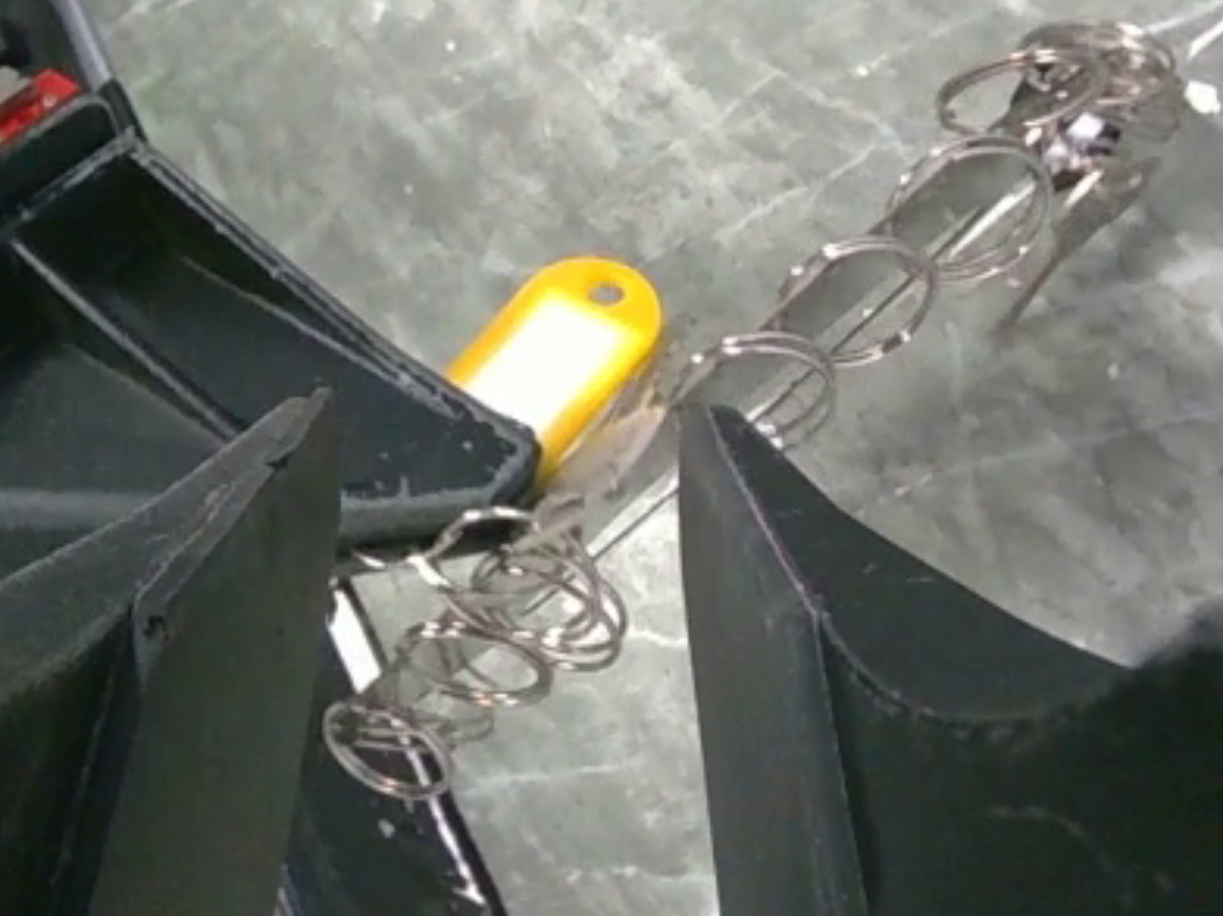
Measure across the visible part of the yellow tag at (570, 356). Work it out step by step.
Actual span ≈ 2.2 cm
Opposite edges: (509, 300), (613, 395)
Apparent span = √((613 − 509)² + (395 − 300)²) = 141 px
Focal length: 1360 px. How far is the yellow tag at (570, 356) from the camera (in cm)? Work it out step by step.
Depth = focal length × actual span / apparent span = 1360 × 2.2 / 141 = 21.2 cm
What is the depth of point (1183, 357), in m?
0.278
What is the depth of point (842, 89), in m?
0.331
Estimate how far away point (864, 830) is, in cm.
6.5
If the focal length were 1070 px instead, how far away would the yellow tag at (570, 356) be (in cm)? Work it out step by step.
Depth = focal length × actual span / apparent span = 1070 × 2.2 / 141 = 16.7 cm
